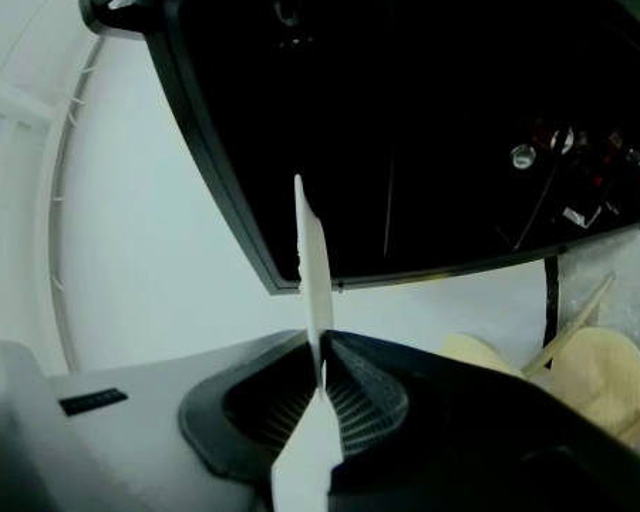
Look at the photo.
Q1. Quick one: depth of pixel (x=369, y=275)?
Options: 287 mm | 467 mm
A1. 287 mm

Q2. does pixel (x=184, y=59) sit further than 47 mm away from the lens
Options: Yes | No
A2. Yes

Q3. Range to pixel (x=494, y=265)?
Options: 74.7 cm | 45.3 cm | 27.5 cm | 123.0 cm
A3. 27.5 cm

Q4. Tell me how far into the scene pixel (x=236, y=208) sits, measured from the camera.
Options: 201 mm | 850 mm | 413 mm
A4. 201 mm

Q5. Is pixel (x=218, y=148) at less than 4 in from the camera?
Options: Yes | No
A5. No

